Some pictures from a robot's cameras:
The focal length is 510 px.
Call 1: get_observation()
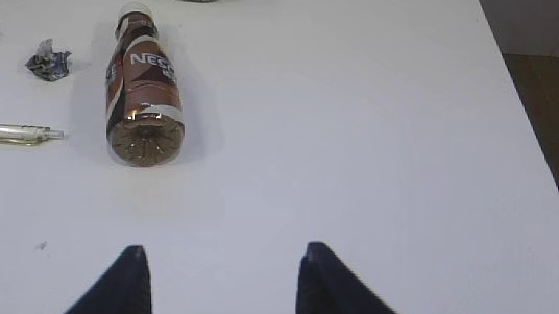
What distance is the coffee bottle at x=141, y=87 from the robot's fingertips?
27.3 cm.
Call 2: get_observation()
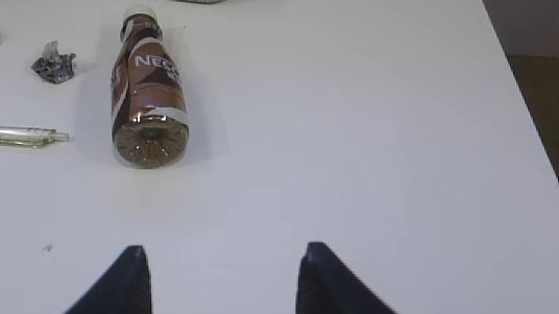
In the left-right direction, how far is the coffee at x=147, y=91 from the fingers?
5.0 cm to the left.
